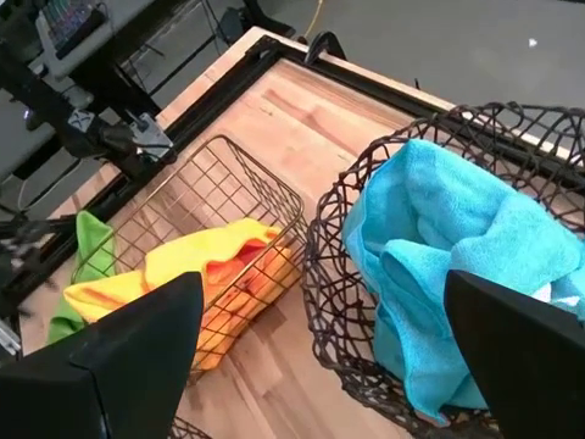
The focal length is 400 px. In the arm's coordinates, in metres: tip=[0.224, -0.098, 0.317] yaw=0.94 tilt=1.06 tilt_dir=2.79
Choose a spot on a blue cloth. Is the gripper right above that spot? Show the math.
Blue cloth: at (439, 218)
Spot straight below the gripper: (467, 437)
Offset right in the picture ≈ 0.027 m (measured in the arm's xy plane; from this camera angle, the point appears left of the landing spot)
Offset up in the picture ≈ 0.145 m
Picture right, in the arm's axes = (cos(yaw), sin(yaw)) = (cos(0.94), sin(0.94)) = (0.590, 0.808)
Picture up, in the arm's axes = (-sin(yaw), cos(yaw)) = (-0.808, 0.590)
Move = offset right × picture right + offset up × picture up = 0.027 × (0.590, 0.808) + 0.145 × (-0.808, 0.590) = (-0.101, 0.107) m
Goal = tip + move = (0.224, -0.098) + (-0.101, 0.107) = (0.123, 0.009) m
Length of the move = √((-0.101)² + 0.107²) = 0.147 m
Lined up (within 0.02 m)? 0.147 ≥ 0.02, so no
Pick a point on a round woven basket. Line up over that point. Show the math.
Round woven basket: at (578, 160)
Spot straight below the gripper: (467, 437)
Offset right in the picture ≈ 0.159 m
Offset up in the picture ≈ 0.215 m
Picture right, in the arm's axes = (cos(yaw), sin(yaw)) = (cos(0.94), sin(0.94)) = (0.590, 0.808)
Picture up, in the arm's axes = (-sin(yaw), cos(yaw)) = (-0.808, 0.590)
Move = offset right × picture right + offset up × picture up = 0.159 × (0.590, 0.808) + 0.215 × (-0.808, 0.590) = (-0.080, 0.255) m
Goal = tip + move = (0.224, -0.098) + (-0.080, 0.255) = (0.144, 0.157) m
Length of the move = √((-0.080)² + 0.255²) = 0.267 m
Already lined up (within 0.02 m)? 0.267 ≥ 0.02, so no
